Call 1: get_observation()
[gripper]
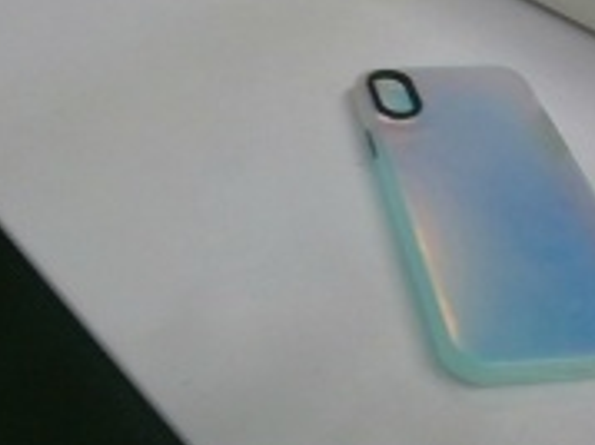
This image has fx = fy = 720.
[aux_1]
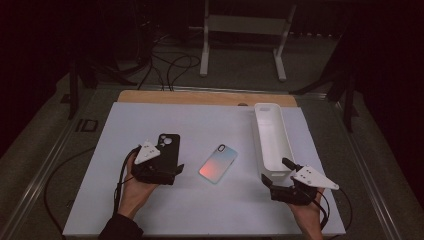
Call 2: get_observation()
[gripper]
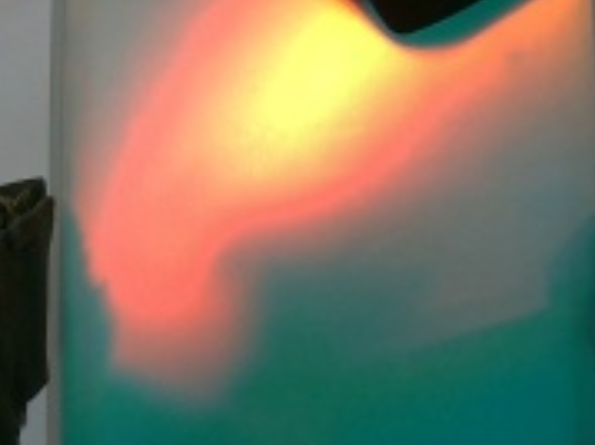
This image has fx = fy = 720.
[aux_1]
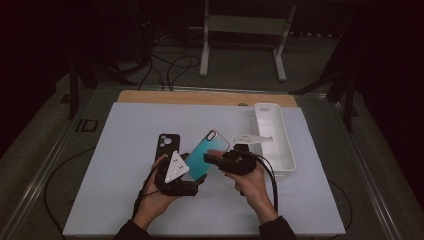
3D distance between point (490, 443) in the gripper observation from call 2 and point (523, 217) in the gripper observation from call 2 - 0.03m
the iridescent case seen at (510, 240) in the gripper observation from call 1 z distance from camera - 0.25m
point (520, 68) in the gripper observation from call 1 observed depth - 0.33m
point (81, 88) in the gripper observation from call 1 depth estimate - 0.29m
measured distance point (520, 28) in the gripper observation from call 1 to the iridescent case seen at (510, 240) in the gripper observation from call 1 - 0.15m
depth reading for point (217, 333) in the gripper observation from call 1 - 0.22m
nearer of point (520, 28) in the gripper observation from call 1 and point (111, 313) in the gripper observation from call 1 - point (111, 313) in the gripper observation from call 1
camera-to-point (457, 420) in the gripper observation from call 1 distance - 0.21m
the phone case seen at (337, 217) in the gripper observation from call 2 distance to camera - 0.09m
